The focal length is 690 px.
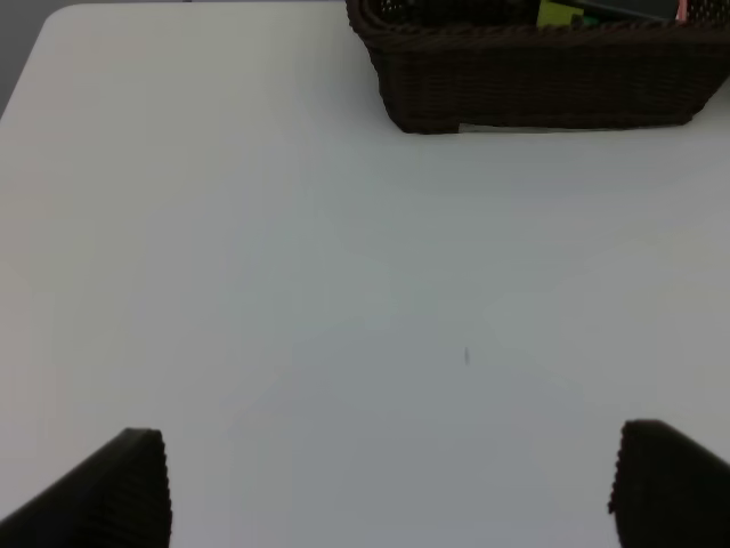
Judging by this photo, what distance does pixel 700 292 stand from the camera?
46.2 centimetres

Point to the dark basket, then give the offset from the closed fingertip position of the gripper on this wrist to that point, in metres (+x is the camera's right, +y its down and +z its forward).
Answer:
[548,80], offset (0.124, -0.173, 0.376)

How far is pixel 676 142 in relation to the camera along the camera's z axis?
547 millimetres

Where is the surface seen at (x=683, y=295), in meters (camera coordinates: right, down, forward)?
(0.207, 0.010, 0.461)

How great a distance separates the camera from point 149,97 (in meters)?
0.566

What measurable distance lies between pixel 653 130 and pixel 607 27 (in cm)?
12.8

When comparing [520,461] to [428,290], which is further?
[428,290]

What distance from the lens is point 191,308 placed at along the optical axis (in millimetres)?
444

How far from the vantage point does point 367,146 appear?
0.537m

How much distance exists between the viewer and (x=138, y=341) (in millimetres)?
428

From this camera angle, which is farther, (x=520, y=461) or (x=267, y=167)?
(x=267, y=167)

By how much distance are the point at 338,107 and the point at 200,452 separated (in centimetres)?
30.2

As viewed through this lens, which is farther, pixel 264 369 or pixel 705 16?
pixel 705 16

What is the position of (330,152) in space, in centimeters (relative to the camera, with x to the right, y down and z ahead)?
(-3.1, -9.8, 53.2)

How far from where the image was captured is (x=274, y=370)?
419mm

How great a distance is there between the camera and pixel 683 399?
41.7cm

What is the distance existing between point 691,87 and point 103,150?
0.441 m

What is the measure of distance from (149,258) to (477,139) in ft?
0.860
